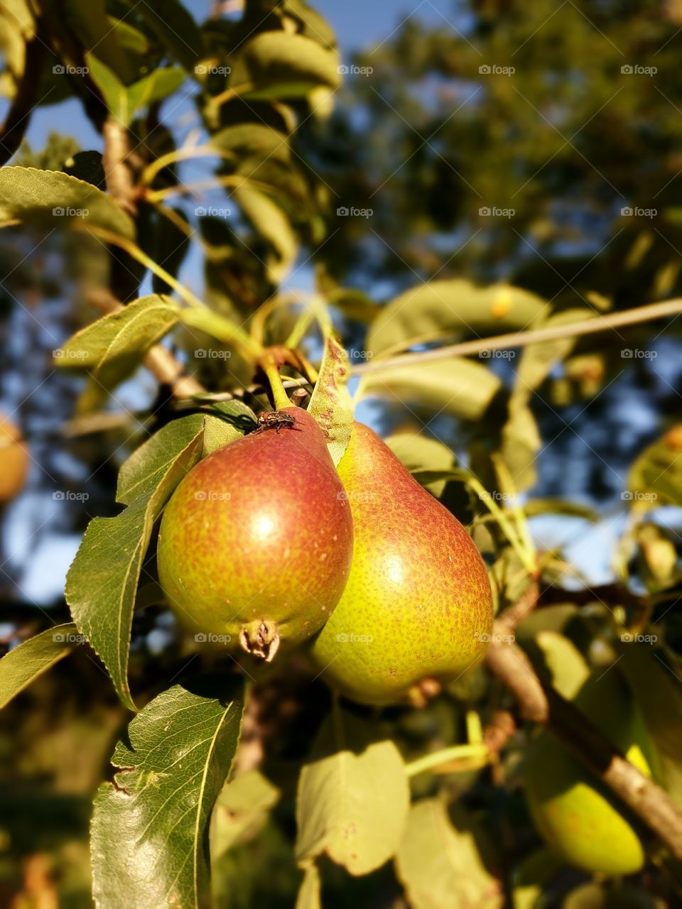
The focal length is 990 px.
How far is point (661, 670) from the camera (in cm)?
40.8
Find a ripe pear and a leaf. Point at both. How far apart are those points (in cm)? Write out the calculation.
Ripe pear: at (402, 586), depth ≈ 29.4 cm
Leaf: at (126, 548), depth ≈ 27.1 cm
Offset in the image plane ≈ 7.8 cm
Depth offset = 29.4 - 27.1 = 2.3 cm
Straight-line distance = √(offset in the image plane² + depth offset²) = √(7.8² + 2.3²) = 8.1 cm
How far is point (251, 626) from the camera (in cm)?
27.6
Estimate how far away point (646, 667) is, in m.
0.411
